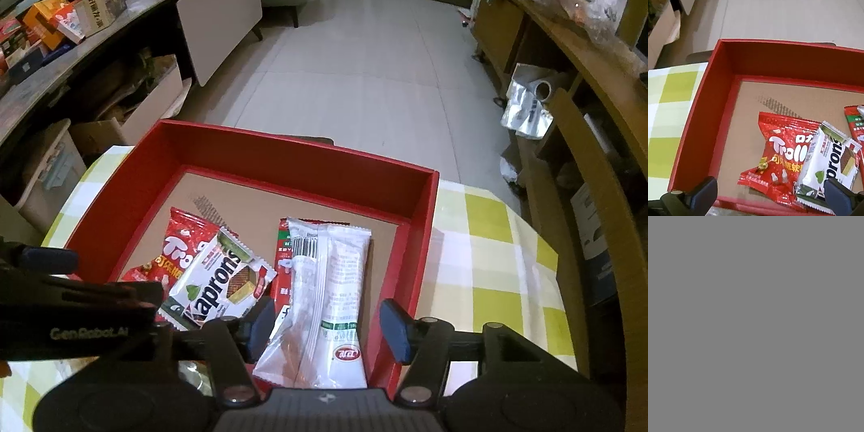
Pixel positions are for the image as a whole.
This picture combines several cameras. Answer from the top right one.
From the camera, how far is the green-and-white checked cloth at pixel (654, 121)? Use centimetres. 29.9 cm
From the camera, how far is the red Trolli bag at pixel (778, 150)? Use centimetres. 22.1 cm
From the camera, how far is the red-and-green bar at pixel (859, 133)? Use centimetres. 23.6 cm
From the camera, how far is the spot at pixel (767, 135)? Use centimetres. 23.4 cm
From the camera, how far is the red box at pixel (703, 121)? Use centimetres. 23.4 cm
From the camera, how far is the spot at pixel (784, 78)? Use centimetres. 30.2 cm
